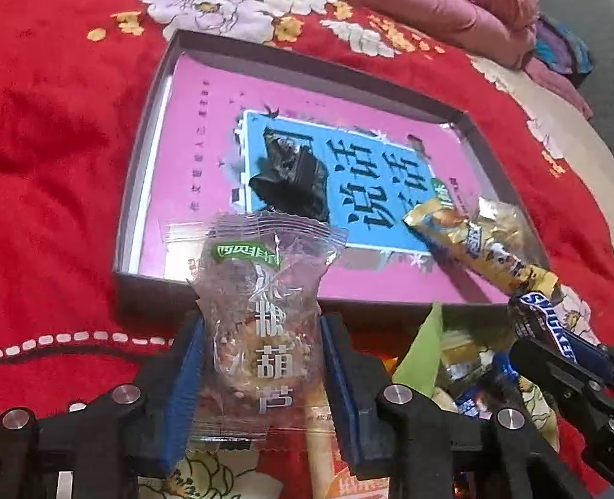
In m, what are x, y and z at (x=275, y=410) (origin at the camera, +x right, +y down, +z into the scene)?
(-0.009, 0.048, 0.106)

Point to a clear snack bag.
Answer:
[262,320]

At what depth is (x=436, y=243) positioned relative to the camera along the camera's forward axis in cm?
25.4

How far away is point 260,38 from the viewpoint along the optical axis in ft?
1.105

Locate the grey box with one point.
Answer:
(187, 295)

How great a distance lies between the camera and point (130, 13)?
0.275 m

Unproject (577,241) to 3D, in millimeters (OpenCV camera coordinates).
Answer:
(328, -3, 374)

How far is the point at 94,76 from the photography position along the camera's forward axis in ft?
0.726

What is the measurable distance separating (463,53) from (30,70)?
651 mm

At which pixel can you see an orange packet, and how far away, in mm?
(345, 498), 128 mm

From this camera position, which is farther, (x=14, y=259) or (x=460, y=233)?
(x=460, y=233)

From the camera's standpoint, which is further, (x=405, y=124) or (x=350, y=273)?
(x=405, y=124)

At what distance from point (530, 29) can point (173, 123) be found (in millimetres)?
1436

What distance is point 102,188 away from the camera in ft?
0.597

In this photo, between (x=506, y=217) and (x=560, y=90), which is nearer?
(x=506, y=217)

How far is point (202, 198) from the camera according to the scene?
20.6 cm

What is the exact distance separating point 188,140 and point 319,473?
0.201 m

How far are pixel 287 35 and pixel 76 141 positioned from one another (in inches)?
10.17

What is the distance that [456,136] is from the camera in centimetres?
36.2

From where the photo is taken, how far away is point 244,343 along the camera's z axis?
4.19 inches
